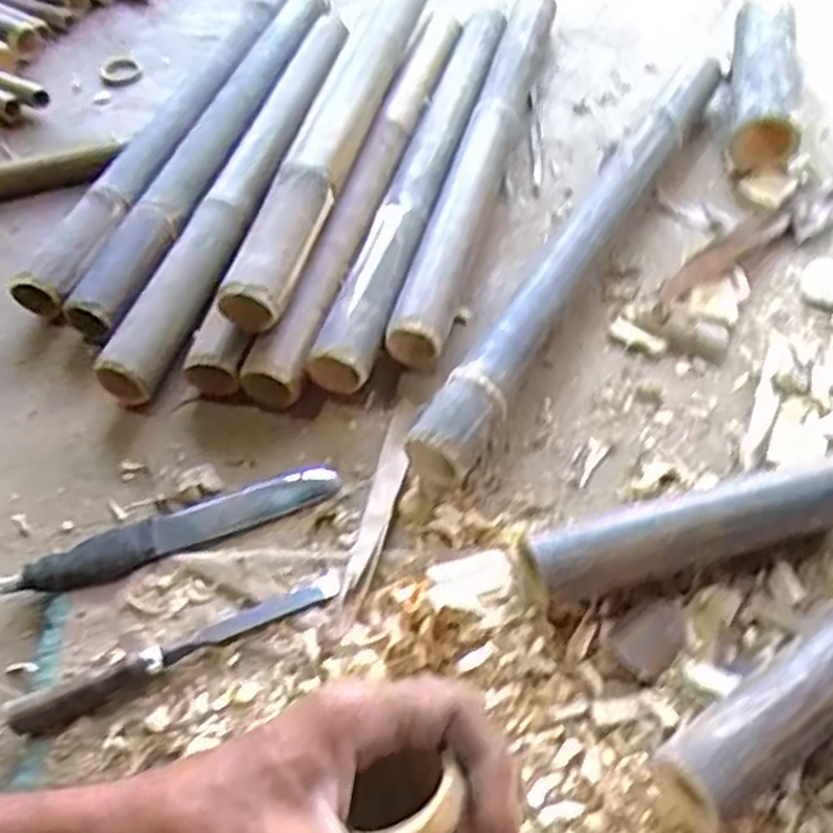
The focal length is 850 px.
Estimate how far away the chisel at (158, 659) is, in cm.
63.3
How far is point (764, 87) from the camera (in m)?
0.955
